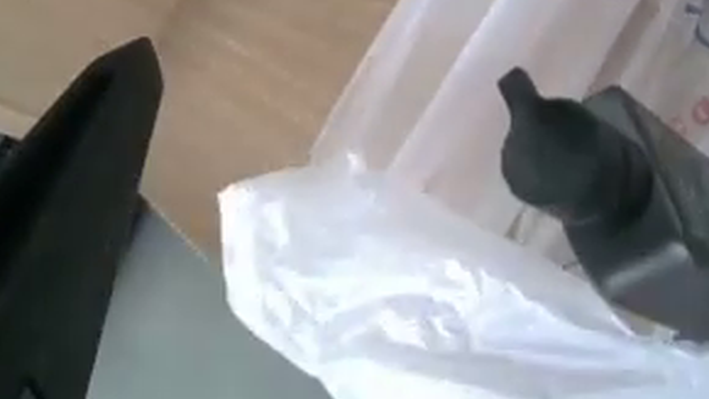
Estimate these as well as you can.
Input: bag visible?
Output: Yes.
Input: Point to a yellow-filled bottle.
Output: No yellow-filled bottle in view.
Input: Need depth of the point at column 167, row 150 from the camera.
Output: 58.9 centimeters.
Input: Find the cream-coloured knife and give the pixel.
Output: Can't see any cream-coloured knife.
